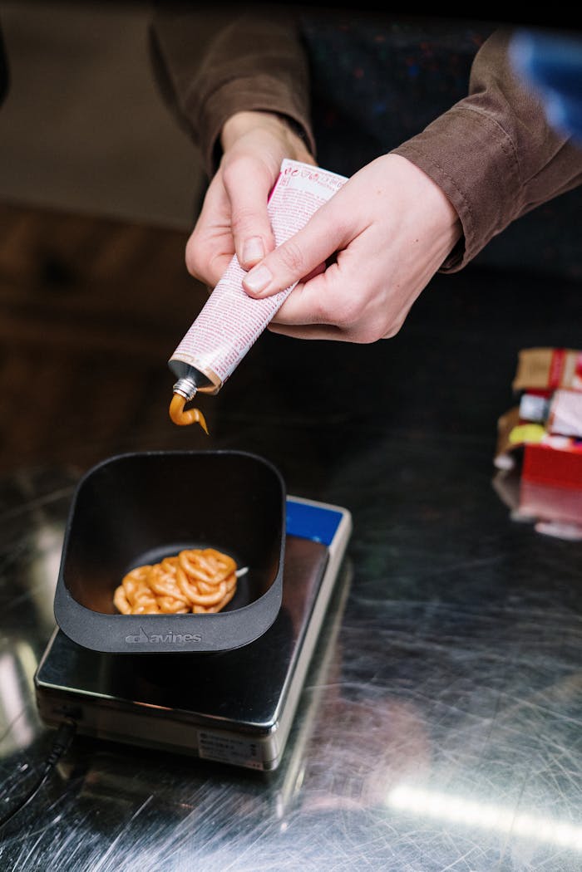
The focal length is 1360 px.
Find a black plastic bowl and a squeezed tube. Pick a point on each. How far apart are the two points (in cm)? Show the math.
Black plastic bowl: pixel (164, 527), depth ≈ 81.5 cm
Squeezed tube: pixel (231, 298), depth ≈ 66.3 cm
Gap across the image ≈ 13.1 cm
Depth gap = 81.5 − 66.3 = 15.2 cm
Distance = √(gap across the image² + depth gap²) = √(13.1² + 15.2²) = 20.1 cm
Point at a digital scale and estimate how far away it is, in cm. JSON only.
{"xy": [209, 682], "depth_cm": 73.5}
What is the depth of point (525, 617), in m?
0.82
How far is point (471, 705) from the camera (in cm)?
77.0
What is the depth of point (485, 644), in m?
0.80
